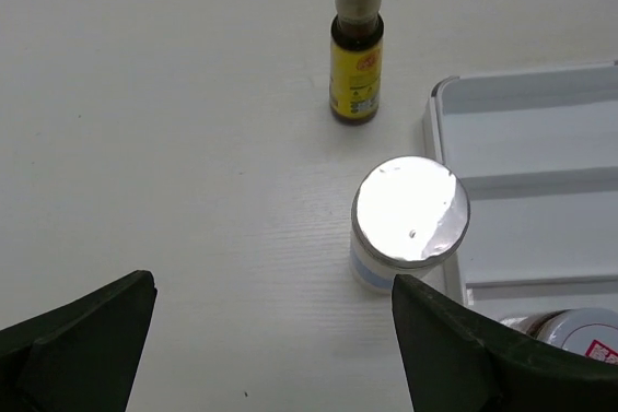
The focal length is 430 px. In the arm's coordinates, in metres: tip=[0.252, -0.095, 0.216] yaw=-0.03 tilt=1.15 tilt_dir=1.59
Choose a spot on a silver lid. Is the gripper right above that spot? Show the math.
Silver lid: pixel (411, 203)
Going straight down, the gripper lands at: (307, 321)
Gap right in the picture: about 0.062 m
Gap up in the picture: about 0.049 m
Picture right, in the arm's axes = (cos(yaw), sin(yaw)) = (cos(-0.03), sin(-0.03)) = (1.000, -0.030)
Picture up, in the arm's axes = (-sin(yaw), cos(yaw)) = (0.030, 1.000)
Move = gap right * picture right + gap up * picture up = 0.062 * (1.000, -0.030) + 0.049 * (0.030, 1.000) = (0.063, 0.047) m
Target = tip + move = (0.252, -0.095) + (0.063, 0.047) = (0.315, -0.048) m
Distance to move = sqrt(0.063^2 + 0.047^2) = 0.079 m
Lined up (within 0.02 m)? 0.079 >= 0.02, so no
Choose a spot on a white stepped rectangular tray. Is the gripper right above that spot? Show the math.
White stepped rectangular tray: pixel (543, 145)
Going straight down, the gripper lands at: (307, 321)
Gap right in the picture: about 0.201 m
Gap up in the picture: about 0.143 m
Picture right, in the arm's axes = (cos(yaw), sin(yaw)) = (cos(-0.03), sin(-0.03)) = (1.000, -0.030)
Picture up, in the arm's axes = (-sin(yaw), cos(yaw)) = (0.030, 1.000)
Move = gap right * picture right + gap up * picture up = 0.201 * (1.000, -0.030) + 0.143 * (0.030, 1.000) = (0.205, 0.137) m
Target = tip + move = (0.252, -0.095) + (0.205, 0.137) = (0.457, 0.042) m
Distance to move = sqrt(0.205^2 + 0.137^2) = 0.247 m
Lined up (within 0.02 m)? 0.247 >= 0.02, so no
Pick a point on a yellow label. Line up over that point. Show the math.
Yellow label: pixel (356, 71)
Going straight down, the gripper lands at: (307, 321)
Gap right in the picture: about 0.043 m
Gap up in the picture: about 0.174 m
Picture right, in the arm's axes = (cos(yaw), sin(yaw)) = (cos(-0.03), sin(-0.03)) = (1.000, -0.030)
Picture up, in the arm's axes = (-sin(yaw), cos(yaw)) = (0.030, 1.000)
Move = gap right * picture right + gap up * picture up = 0.043 * (1.000, -0.030) + 0.174 * (0.030, 1.000) = (0.048, 0.173) m
Target = tip + move = (0.252, -0.095) + (0.048, 0.173) = (0.300, 0.078) m
Distance to move = sqrt(0.048^2 + 0.173^2) = 0.180 m
Lined up before the move (within 0.02 m)? 0.180 >= 0.02, so no
